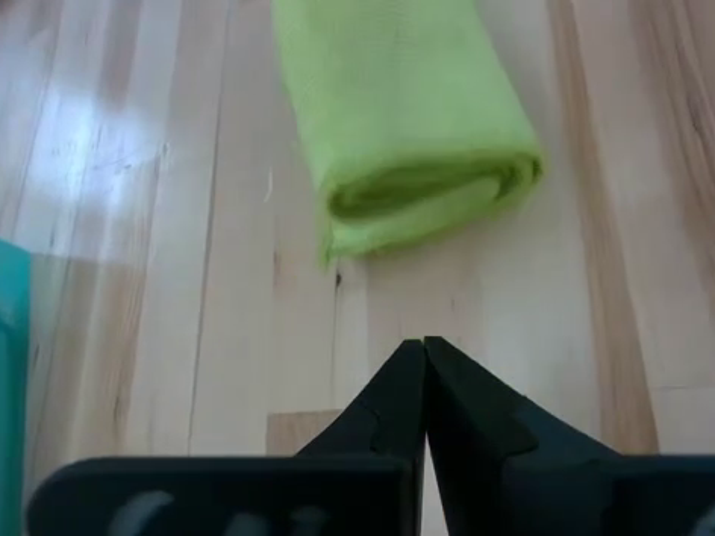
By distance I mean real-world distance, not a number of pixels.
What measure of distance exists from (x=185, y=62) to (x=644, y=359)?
0.951ft

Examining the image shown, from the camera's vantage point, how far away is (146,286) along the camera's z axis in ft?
0.847

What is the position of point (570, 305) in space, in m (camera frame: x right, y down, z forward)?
(0.064, 0.011, 0.146)

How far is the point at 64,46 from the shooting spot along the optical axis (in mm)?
405

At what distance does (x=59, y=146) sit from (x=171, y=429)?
0.820 ft

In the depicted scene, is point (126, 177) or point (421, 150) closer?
point (421, 150)

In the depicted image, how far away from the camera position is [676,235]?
136 mm

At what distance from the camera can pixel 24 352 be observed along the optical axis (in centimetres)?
30.0

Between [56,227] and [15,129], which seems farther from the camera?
[15,129]

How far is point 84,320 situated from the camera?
0.279 m

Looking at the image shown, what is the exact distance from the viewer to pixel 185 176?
0.876 ft

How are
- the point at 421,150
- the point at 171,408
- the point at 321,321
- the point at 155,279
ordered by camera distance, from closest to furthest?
1. the point at 421,150
2. the point at 321,321
3. the point at 171,408
4. the point at 155,279

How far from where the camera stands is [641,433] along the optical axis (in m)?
0.127

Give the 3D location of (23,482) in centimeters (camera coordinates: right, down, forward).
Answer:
(-18.1, 11.6, 26.7)

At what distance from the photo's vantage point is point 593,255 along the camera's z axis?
14.6cm

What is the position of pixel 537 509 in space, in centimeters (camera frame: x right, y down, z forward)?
(1.8, 2.4, 4.8)

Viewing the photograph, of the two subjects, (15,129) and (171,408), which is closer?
(171,408)

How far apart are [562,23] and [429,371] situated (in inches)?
5.92

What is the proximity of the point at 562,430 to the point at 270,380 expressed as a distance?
0.150m

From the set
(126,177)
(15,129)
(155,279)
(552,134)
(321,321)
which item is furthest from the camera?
(15,129)

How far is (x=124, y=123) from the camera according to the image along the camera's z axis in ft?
1.042

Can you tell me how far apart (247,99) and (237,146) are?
2.7 cm

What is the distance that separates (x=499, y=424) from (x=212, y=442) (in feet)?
0.554
